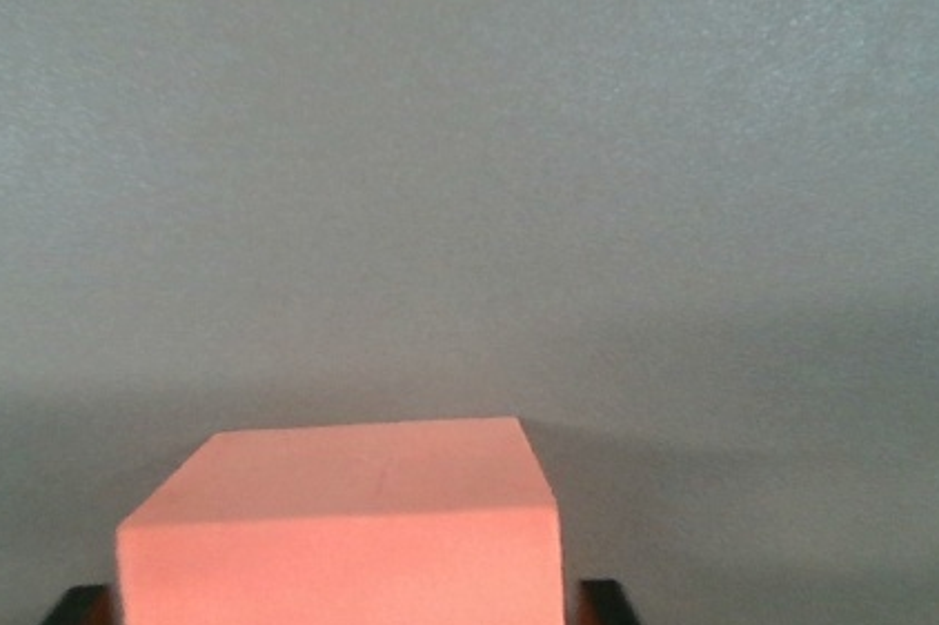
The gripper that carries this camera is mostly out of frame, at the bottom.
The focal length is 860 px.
Seen from the camera, the orange block near (334, 594) lies at a depth of 113 mm.
As shown by the wrist cam, the gripper reaches the orange block near (334, 594) in aim by moving up.
